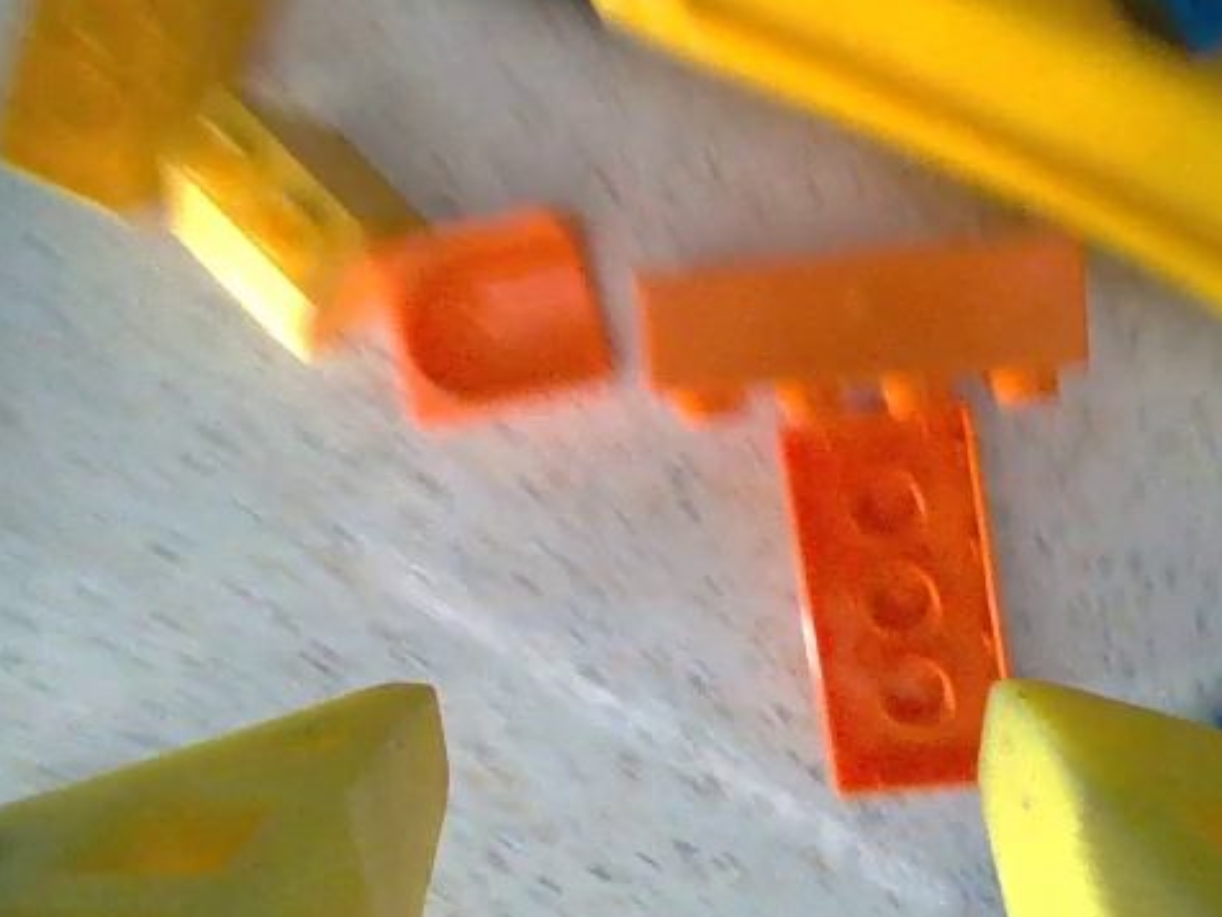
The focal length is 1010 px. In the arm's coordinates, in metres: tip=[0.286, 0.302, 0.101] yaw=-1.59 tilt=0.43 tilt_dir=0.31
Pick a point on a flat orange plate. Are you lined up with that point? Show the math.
Flat orange plate: pixel (894, 594)
Going straight down, the gripper lands at: (783, 527)
Gap right in the image ≈ 0.019 m
Gap up in the image ≈ -0.009 m
Image right, in the arm's axes = (cos(yaw), sin(yaw)) = (cos(-1.59), sin(-1.59)) = (-0.019, -1.000)
Image up, in the arm's axes = (-sin(yaw), cos(yaw)) = (1.000, -0.019)
Move = gap right × image right + gap up × image up = 0.019 × (-0.019, -1.000) + (-0.009) × (1.000, -0.019) = (-0.009, -0.019) m
Goal = tip + move = (0.286, 0.302) + (-0.009, -0.019) = (0.277, 0.283) m
Length of the move = √((-0.009)² + (-0.019)²) = 0.021 m
Lined up (within 0.02 m)? 0.021 ≥ 0.02, so no
